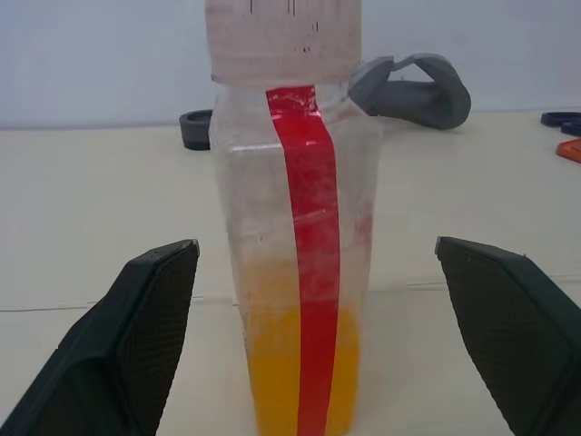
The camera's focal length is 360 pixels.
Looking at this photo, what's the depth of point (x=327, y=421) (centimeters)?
about 13.1 cm
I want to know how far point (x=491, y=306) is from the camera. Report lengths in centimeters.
about 7.7 cm
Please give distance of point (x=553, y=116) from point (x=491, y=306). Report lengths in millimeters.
about 570 mm
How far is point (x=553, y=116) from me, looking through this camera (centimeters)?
about 51.0 cm
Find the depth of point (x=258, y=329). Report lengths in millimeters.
about 110 mm
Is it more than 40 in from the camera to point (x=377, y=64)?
nope
